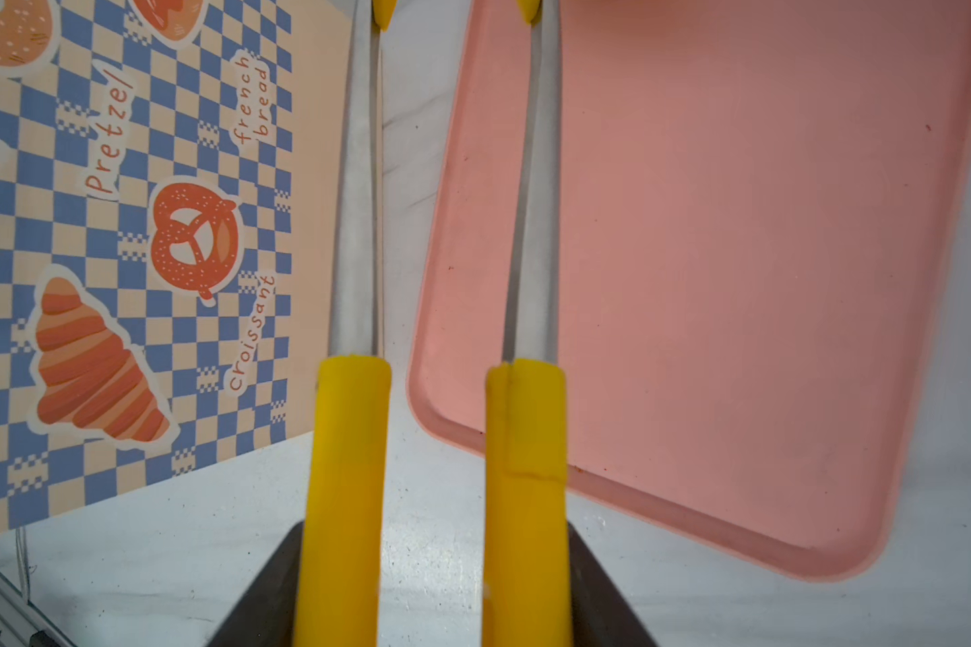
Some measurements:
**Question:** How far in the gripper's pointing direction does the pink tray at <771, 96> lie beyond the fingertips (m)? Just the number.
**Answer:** 0.205

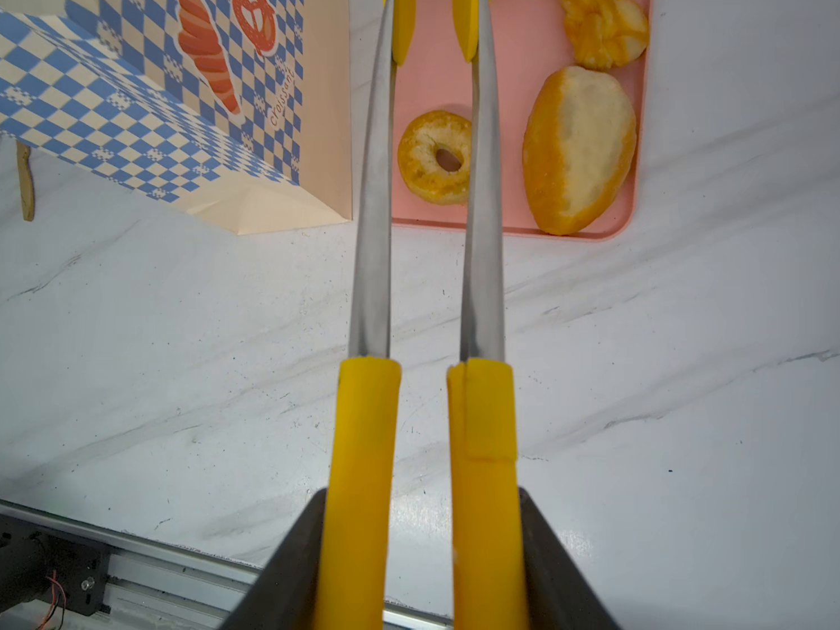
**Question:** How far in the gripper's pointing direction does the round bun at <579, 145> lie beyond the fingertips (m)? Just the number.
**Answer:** 0.270

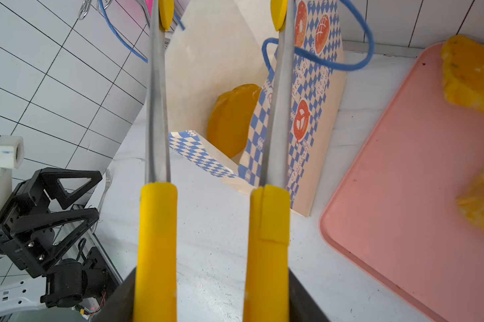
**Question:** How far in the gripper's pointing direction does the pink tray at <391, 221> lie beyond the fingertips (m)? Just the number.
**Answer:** 0.204

